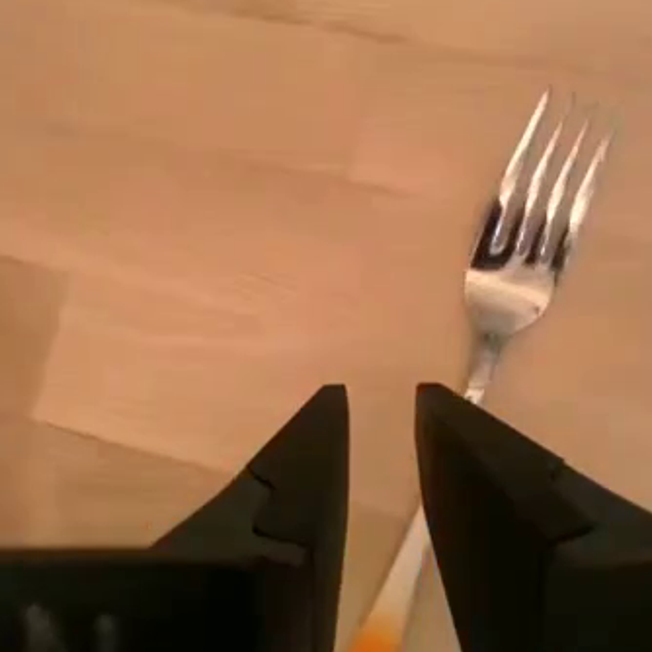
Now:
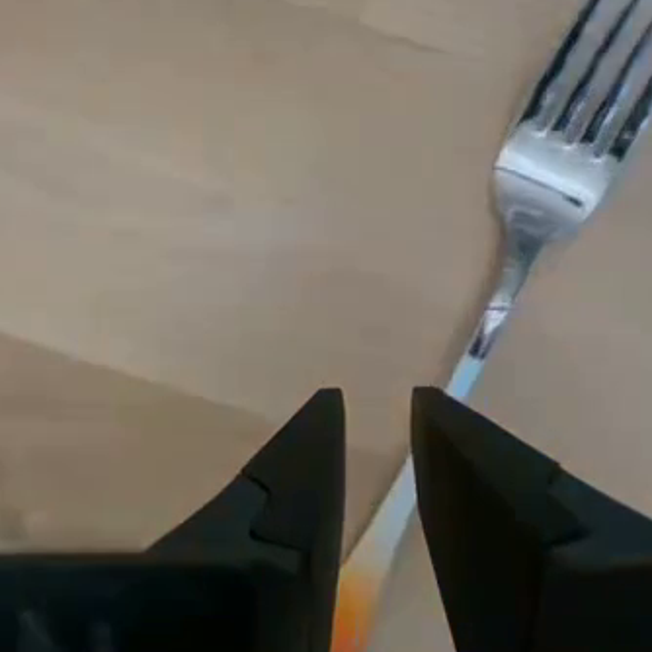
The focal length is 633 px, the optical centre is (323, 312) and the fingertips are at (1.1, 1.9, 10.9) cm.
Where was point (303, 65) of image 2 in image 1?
[307, 215]
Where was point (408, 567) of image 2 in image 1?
[424, 614]
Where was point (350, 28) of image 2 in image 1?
[340, 185]
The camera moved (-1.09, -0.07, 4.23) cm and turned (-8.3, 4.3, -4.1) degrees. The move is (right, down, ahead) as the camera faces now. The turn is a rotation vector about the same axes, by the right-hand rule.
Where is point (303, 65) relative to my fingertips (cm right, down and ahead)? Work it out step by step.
Match in image 1: (307, 215)
Lens distortion: small
Corrected for the turn = (307, 215) rotated by (8.3, -4.3, 4.1) degrees = (269, 115)
Parallax in y = 115 - 65 = 50 px
Pixels from centre = 115 - 312 = -197 px
Depth = (focal length × move down - pixels from centre × move ahead) / parallax = (633 × (-0.07) - (-197) × 4.23) / 50 = (-44.31 - (-833.31)) / 50 = 789 / 50 = 15.8 cm
Right of the camera = (x - centre x) × depth / focal length = (303 - 323) × 15.8 / 633 = -0.5 cm
Down from the camera = (y - centre y) × depth / focal length = (65 - 312) × 15.8 / 633 = -6.2 cm
From the fingertips = (right, down, depth) - fingertips = (-0.5, -6.2, 15.8) - (1.1, 1.9, 10.9) = (-1.6, -8.1, 4.9) cm
Between the fingers? no
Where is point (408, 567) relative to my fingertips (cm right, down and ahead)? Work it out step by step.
Match in image 1: (424, 614)
Lens distortion: small
Corrected for the turn = (424, 614) rotated by (8.3, -4.3, 4.1) degrees = (354, 511)
Parallax in y = 511 - 567 = -56 px
Pixels from centre = 511 - 312 = 199 px
Depth = (focal length × move down - pixels from centre × move ahead) / parallax = (633 × (-0.07) - 199 × 4.23) / (-56) = (-44.31 - 841.77) / (-56) = -886.08 / (-56) = 15.8 cm
Right of the camera = (x - centre x) × depth / focal length = (408 - 323) × 15.8 / 633 = 2.1 cm
Down from the camera = (y - centre y) × depth / focal length = (567 - 312) × 15.8 / 633 = 6.4 cm
From the fingertips = (right, down, depth) - fingertips = (2.1, 6.4, 15.8) - (1.1, 1.9, 10.9) = (1.0, 4.5, 4.9) cm
Between the fingers? no
